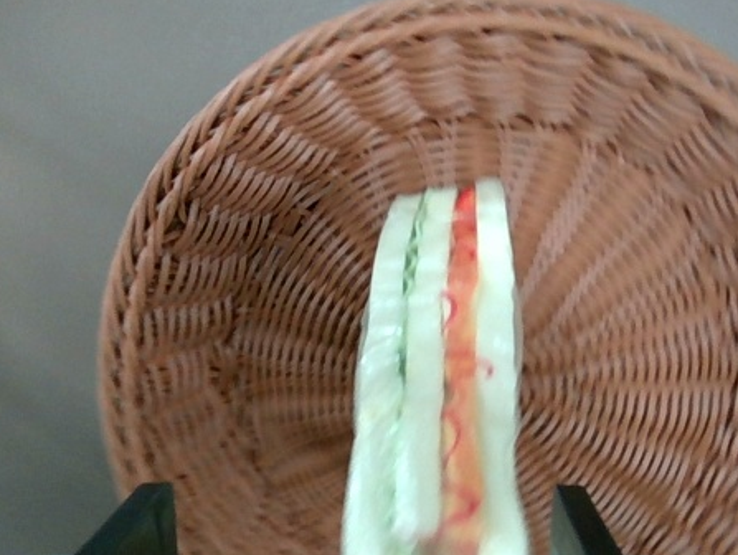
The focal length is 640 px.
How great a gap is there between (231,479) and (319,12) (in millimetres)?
205

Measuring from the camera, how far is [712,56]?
205 mm

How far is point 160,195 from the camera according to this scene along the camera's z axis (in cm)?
23.7

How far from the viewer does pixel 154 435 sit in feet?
0.862

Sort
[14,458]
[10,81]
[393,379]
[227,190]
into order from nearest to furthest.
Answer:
1. [393,379]
2. [227,190]
3. [10,81]
4. [14,458]

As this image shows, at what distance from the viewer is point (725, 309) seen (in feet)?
0.848

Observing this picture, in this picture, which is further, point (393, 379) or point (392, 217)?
point (392, 217)

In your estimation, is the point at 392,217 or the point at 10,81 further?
the point at 10,81

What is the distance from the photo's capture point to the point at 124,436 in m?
0.255

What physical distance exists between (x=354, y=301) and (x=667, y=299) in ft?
0.435

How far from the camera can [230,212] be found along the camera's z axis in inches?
10.21

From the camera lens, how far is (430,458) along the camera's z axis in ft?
0.588

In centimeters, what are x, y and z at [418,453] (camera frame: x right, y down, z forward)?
(1.4, 5.0, 18.0)

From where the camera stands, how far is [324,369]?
0.283 metres

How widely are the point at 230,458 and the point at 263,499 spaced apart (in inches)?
0.99

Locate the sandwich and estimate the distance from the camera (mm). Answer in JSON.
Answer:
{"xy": [435, 395], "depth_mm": 193}

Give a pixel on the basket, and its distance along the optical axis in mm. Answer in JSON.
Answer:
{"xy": [676, 217], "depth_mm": 257}

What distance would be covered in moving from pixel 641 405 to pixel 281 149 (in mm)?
183

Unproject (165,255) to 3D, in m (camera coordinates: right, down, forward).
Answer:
(-0.076, -0.008, 0.246)
